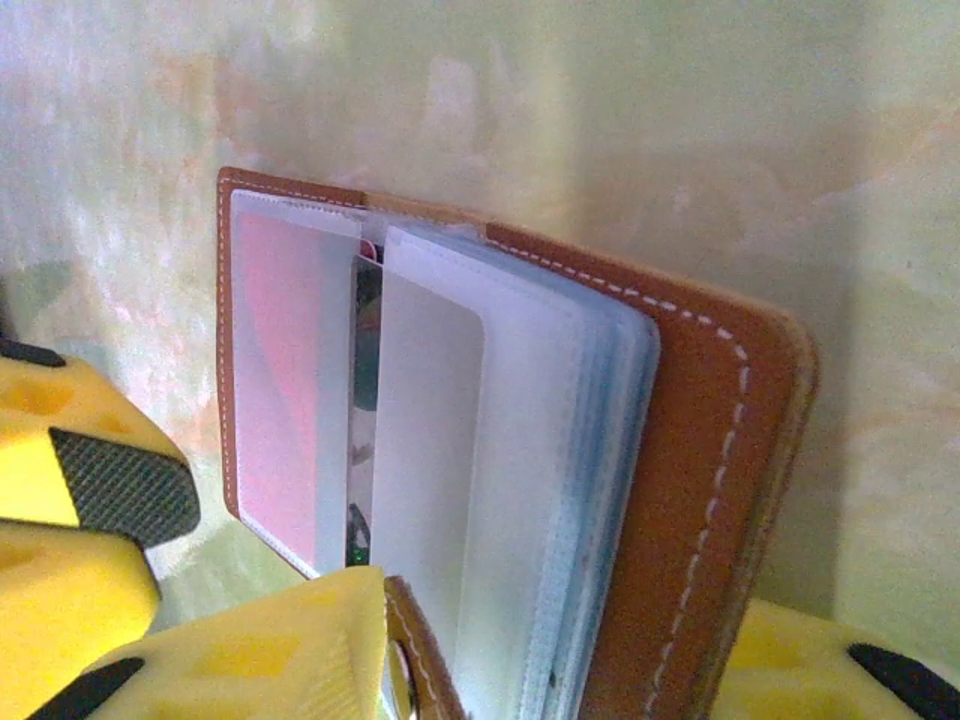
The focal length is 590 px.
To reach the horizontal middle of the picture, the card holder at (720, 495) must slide left.
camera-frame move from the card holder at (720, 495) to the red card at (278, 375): 7.2 centimetres left, 1.0 centimetres up and 7.8 centimetres forward
